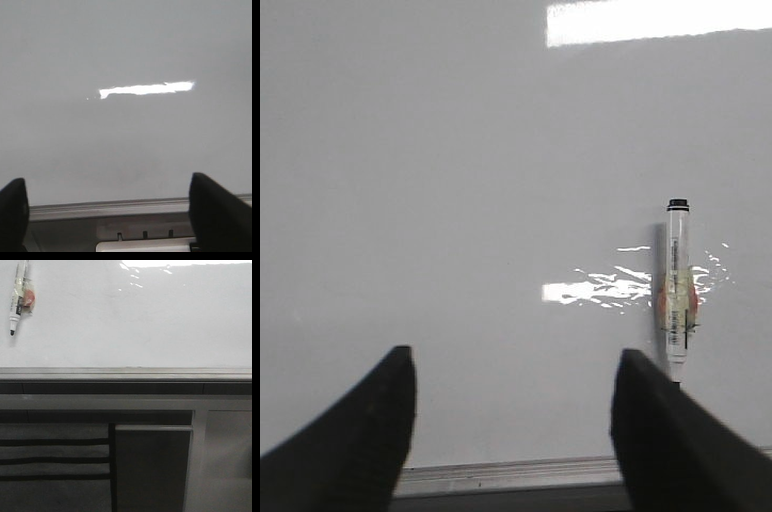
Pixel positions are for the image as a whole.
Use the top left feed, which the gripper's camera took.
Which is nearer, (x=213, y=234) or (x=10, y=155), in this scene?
(x=213, y=234)

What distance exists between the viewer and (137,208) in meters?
0.356

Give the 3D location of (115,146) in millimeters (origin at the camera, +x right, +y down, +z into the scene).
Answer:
(-13, 25, 349)

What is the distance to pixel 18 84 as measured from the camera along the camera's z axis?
341 mm

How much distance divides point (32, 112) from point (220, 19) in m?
0.240

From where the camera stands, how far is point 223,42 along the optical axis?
1.098ft

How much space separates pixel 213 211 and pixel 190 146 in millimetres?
256

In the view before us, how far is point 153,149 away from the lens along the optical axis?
0.349 m

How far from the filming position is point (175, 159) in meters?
0.350

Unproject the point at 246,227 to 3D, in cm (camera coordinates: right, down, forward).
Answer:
(3.1, 2.6, 7.9)

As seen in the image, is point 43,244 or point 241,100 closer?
point 241,100

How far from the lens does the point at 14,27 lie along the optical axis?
0.333 m

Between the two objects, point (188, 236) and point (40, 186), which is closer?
point (40, 186)

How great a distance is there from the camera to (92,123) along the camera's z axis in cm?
34.6

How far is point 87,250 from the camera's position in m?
0.478

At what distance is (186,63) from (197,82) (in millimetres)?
25

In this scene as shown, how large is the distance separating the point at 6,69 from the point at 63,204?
177 mm
